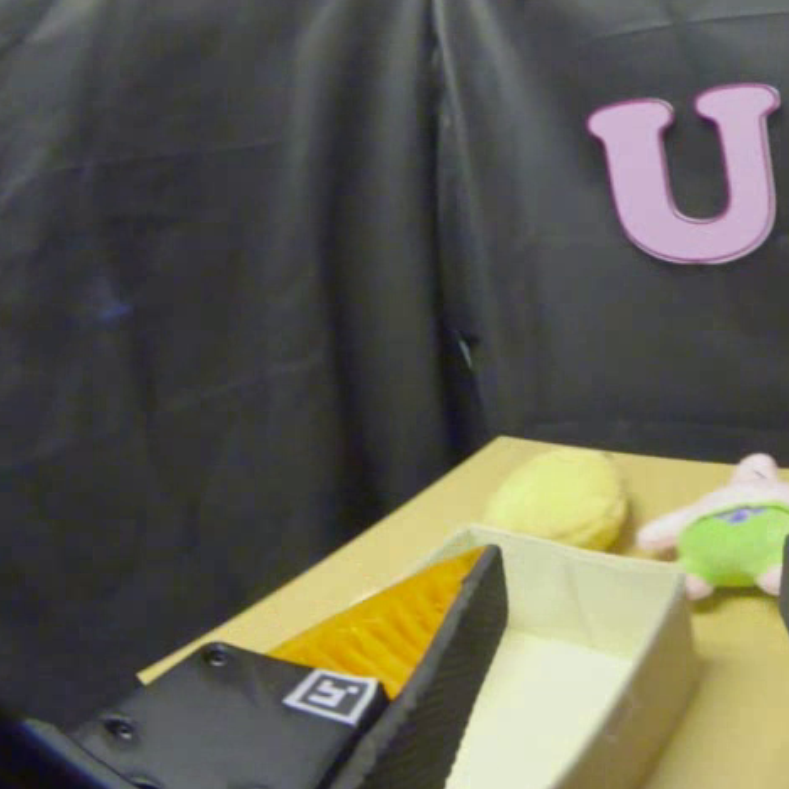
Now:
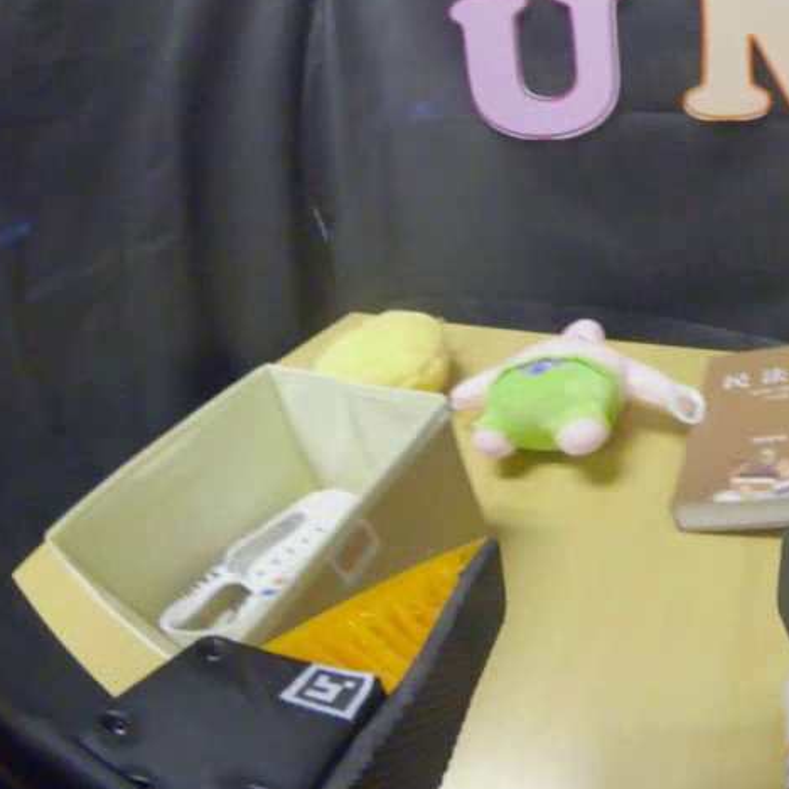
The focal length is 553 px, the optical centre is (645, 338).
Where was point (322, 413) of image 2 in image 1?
[529, 571]
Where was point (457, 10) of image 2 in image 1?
[596, 124]
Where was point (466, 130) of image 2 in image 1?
[616, 254]
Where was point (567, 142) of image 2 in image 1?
[723, 266]
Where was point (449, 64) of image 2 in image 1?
[592, 183]
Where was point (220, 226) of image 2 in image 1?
[357, 342]
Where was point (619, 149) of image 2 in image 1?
[776, 271]
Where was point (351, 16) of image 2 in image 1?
[481, 126]
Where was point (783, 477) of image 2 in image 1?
out of view
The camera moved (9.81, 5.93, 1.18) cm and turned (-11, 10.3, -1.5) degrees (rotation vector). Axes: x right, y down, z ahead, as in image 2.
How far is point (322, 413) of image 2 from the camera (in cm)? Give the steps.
In image 1: (529, 571)
Lens distortion: too large to triangulate
Depth by eye ≈ 39.0 cm
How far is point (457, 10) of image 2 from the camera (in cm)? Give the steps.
In image 1: (596, 124)
Lens distortion: too large to triangulate
Depth by eye ≈ 70.8 cm
